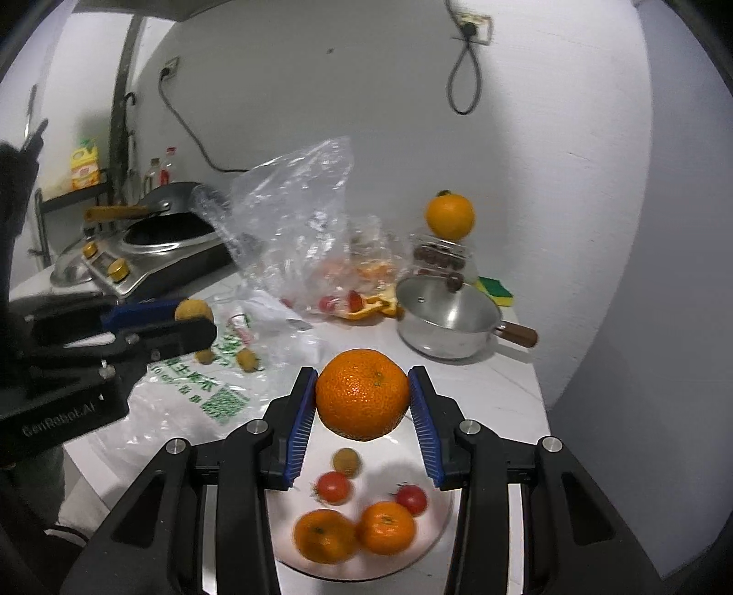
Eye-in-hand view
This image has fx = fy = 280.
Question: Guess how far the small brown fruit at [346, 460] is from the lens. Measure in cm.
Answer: ~20.4 centimeters

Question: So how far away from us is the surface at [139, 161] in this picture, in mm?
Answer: ~771 millimeters

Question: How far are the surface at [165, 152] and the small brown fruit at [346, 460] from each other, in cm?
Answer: ~108.6 centimeters

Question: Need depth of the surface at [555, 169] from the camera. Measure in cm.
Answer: ~46.5 centimeters

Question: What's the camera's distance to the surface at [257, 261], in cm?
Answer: ~46.3 centimeters

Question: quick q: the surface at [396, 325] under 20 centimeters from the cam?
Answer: no

